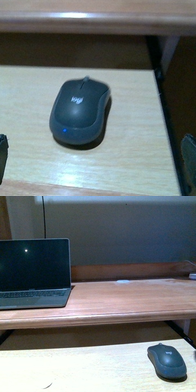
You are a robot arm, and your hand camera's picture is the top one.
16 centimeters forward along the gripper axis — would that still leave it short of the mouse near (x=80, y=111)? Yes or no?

No

